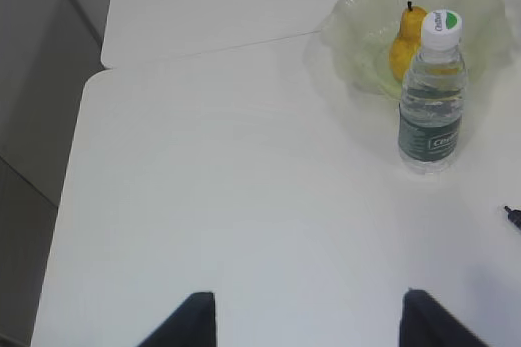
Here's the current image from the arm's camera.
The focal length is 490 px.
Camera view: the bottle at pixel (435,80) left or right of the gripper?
right
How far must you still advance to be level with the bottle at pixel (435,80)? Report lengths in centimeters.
33.5 cm
